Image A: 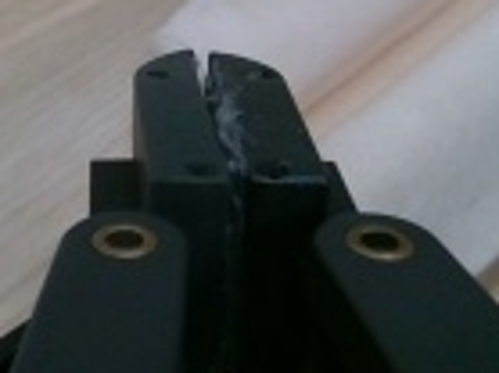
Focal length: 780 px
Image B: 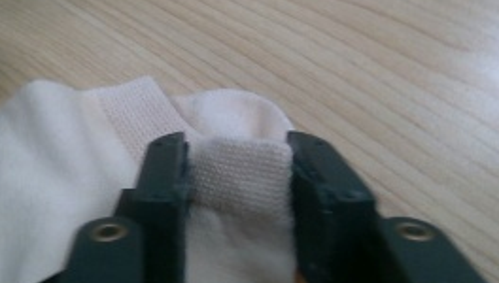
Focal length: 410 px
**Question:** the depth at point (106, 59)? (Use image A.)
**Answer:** roughly 15.4 cm

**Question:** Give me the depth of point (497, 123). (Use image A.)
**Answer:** roughly 13.8 cm

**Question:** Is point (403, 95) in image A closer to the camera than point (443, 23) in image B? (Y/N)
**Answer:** Y

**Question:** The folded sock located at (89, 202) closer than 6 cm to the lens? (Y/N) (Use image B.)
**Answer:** N

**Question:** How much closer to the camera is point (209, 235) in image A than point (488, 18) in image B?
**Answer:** 9.7 cm

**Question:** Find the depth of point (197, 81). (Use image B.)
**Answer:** roughly 14.0 cm

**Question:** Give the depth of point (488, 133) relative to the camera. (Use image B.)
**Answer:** roughly 13.8 cm

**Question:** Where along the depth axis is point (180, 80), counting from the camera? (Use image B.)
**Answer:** roughly 14.0 cm

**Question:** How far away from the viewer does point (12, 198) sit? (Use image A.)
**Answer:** roughly 13.5 cm

